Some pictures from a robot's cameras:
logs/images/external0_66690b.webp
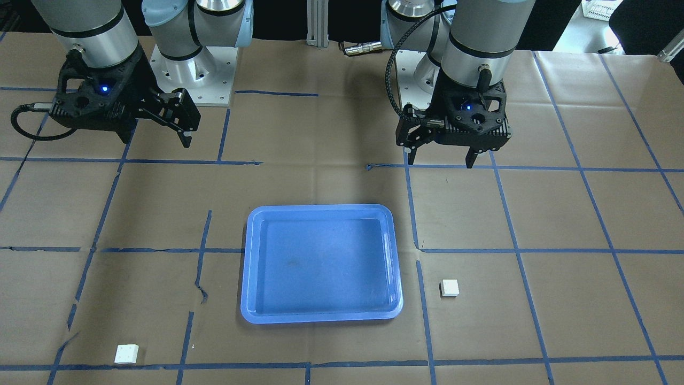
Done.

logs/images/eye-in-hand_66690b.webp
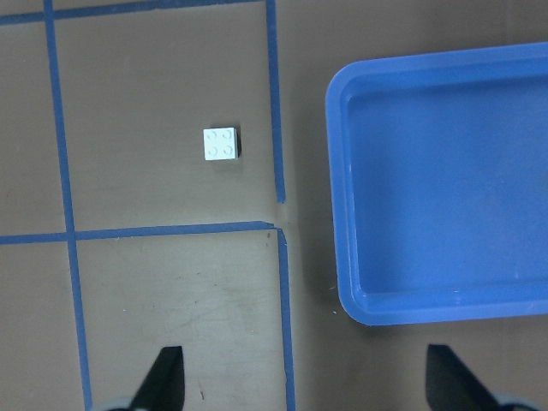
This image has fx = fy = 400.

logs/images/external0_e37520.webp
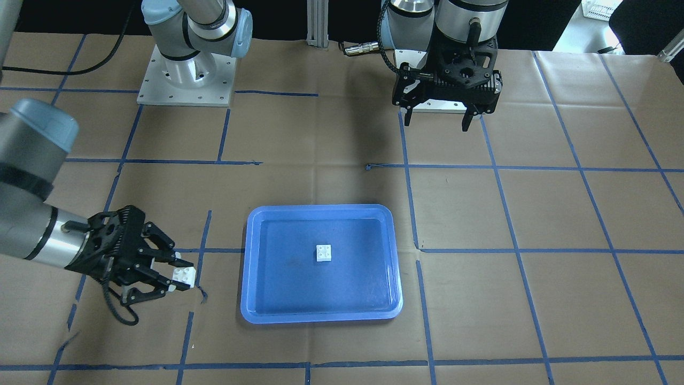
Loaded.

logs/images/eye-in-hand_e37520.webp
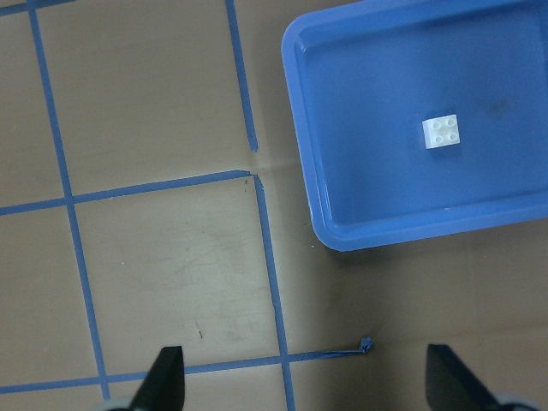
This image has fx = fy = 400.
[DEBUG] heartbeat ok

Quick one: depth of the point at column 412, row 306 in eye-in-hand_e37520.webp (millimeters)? Roughly 487 mm
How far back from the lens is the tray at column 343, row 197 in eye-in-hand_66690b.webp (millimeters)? Roughly 416 mm
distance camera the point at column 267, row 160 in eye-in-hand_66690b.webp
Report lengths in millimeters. Roughly 463 mm
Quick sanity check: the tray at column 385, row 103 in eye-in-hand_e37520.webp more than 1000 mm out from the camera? Nope
